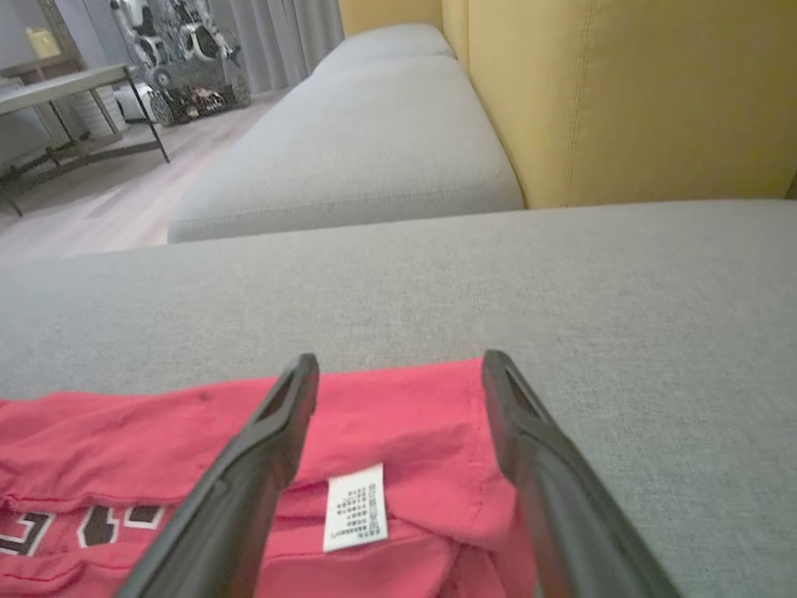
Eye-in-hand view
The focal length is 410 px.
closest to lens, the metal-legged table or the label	the label
